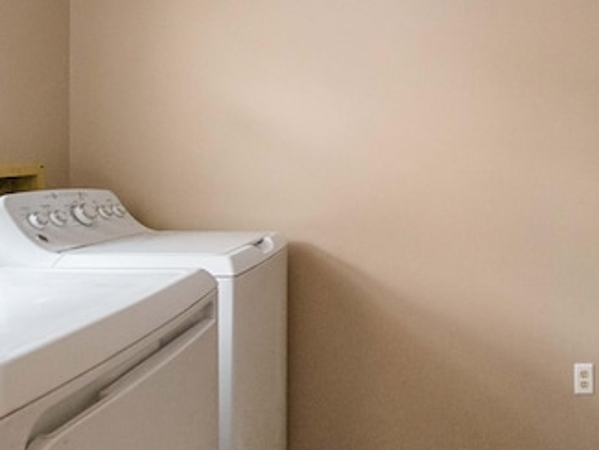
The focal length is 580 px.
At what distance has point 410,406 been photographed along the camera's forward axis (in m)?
2.20

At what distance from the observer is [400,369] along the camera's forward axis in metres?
2.20

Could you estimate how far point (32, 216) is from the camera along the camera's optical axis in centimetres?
172

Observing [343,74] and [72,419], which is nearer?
[72,419]

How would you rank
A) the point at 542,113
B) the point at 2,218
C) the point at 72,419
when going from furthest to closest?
the point at 542,113, the point at 2,218, the point at 72,419

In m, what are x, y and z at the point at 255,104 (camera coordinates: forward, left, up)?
(2.28, 0.16, 0.46)

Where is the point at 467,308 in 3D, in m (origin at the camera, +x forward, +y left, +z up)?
(2.15, -0.64, -0.32)

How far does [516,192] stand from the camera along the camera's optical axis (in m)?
2.10

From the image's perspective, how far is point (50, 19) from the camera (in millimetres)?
2284

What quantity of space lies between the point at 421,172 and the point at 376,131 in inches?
9.0

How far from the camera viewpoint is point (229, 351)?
4.92 feet

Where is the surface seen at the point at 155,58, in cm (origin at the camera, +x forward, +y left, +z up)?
(234, 53, 64)

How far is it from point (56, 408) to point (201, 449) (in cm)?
50

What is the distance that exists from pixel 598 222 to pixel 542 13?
0.82 m

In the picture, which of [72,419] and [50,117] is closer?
[72,419]

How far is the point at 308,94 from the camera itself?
7.33 ft

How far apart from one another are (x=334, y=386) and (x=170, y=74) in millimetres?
1344

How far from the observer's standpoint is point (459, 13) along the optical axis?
6.93 feet

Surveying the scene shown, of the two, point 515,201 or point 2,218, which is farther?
point 515,201

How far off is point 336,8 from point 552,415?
175 centimetres

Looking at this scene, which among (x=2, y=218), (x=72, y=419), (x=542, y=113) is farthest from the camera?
(x=542, y=113)

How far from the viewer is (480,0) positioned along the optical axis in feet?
6.88

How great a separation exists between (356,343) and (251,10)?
133 cm
